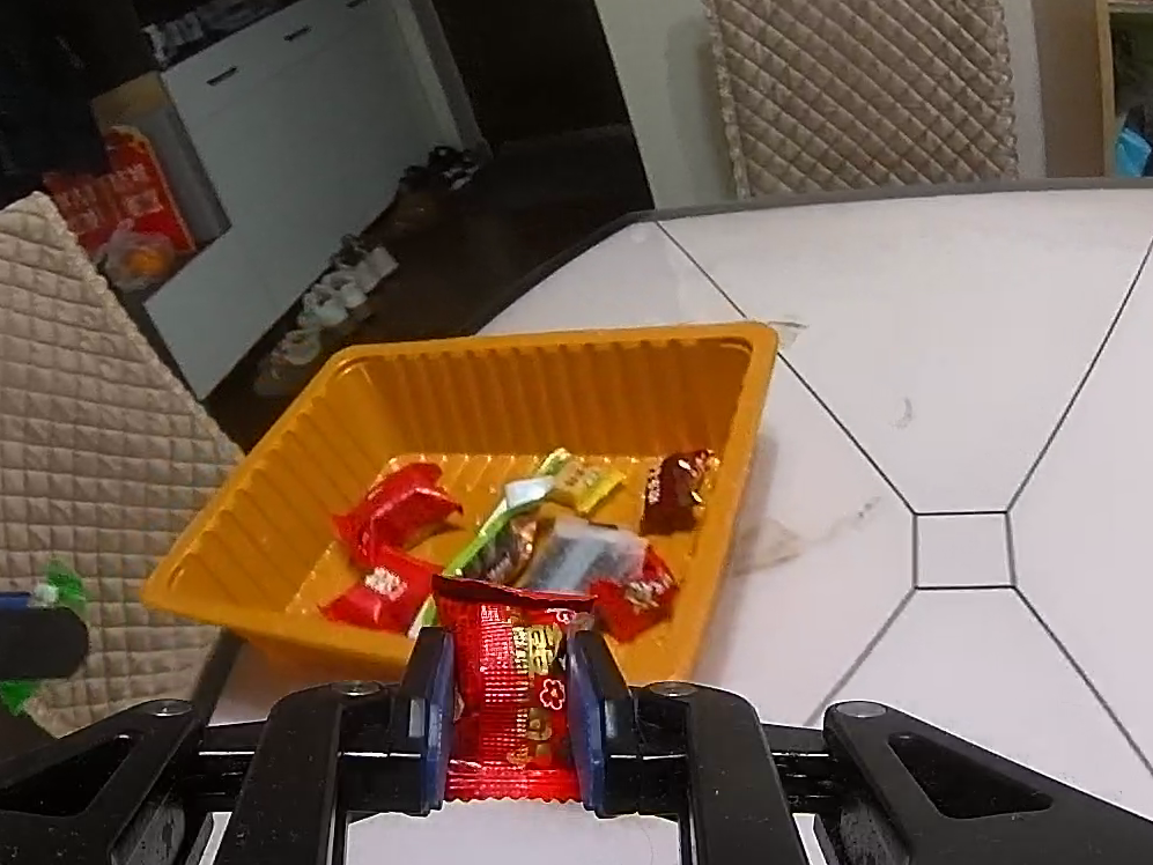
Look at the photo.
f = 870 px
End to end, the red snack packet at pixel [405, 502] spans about 60 mm.
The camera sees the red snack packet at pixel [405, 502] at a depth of 450 mm.
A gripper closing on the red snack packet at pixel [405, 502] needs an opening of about 38 mm.
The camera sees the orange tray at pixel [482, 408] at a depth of 496 mm.
